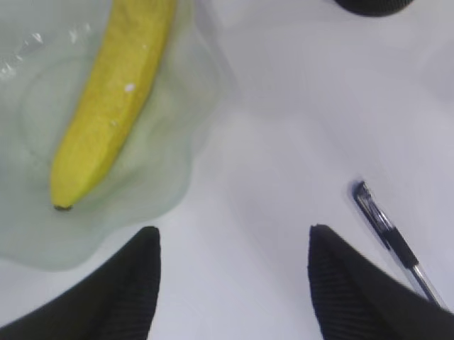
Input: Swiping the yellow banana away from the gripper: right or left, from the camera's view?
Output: left
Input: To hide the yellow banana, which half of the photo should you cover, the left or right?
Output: left
